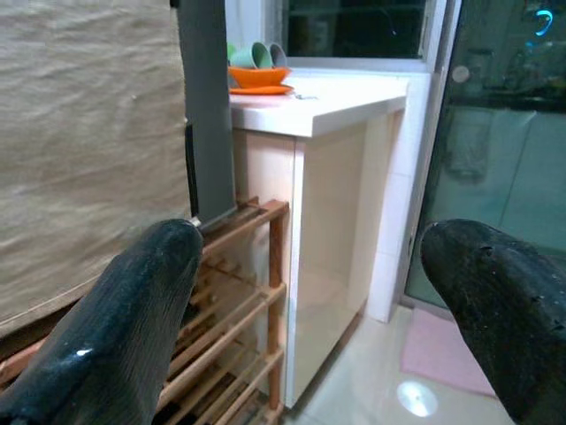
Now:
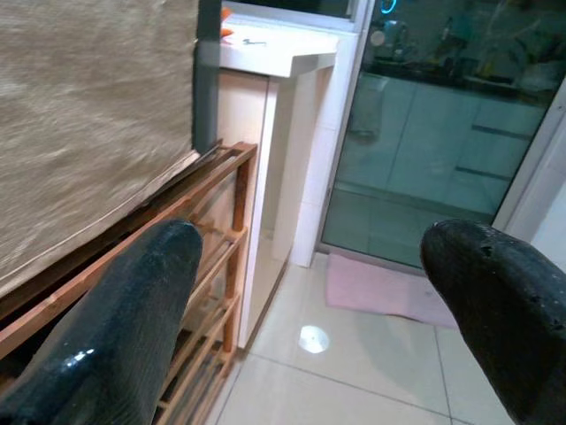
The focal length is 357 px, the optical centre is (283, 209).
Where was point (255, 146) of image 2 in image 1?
[285, 204]
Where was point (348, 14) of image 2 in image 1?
[419, 55]
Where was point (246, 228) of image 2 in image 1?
[284, 285]
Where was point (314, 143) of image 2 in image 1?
[386, 190]
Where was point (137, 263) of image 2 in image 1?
on the gripper
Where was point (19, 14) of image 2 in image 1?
out of view
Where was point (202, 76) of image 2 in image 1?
[202, 149]
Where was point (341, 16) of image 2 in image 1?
[413, 57]
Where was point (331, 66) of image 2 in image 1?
[402, 109]
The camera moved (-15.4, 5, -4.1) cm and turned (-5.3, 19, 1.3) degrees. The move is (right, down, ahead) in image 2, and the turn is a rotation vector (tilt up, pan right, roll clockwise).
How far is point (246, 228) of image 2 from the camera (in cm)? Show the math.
In image 1: (284, 285)
Lens distortion: small
Corrected for the turn = (284, 285) rotated by (5.3, -19, -1.3) degrees = (164, 255)
Shift in x = 164 - 246 = -82 px
Pixels from centre = 164 - 283 = -119 px
Depth = (focal length · move right - pixels from centre · move ahead) / shift = (357 · (-15.4) - (-119) · (-4.1)) / (-82) = (-5497.8 - 487.9) / (-82) = -5985.7 / (-82) = 73.0 cm
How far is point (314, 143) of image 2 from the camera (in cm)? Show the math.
In image 1: (386, 190)
Lens distortion: small
Corrected for the turn = (386, 190) rotated by (5.3, -19, -1.3) degrees = (264, 157)
Shift in x = 264 - 314 = -50 px
Pixels from centre = 264 - 283 = -19 px
Depth = (focal length · move right - pixels from centre · move ahead) / shift = (357 · (-15.4) - (-19) · (-4.1)) / (-50) = (-5497.8 - 77.9) / (-50) = -5575.7 / (-50) = 111.5 cm
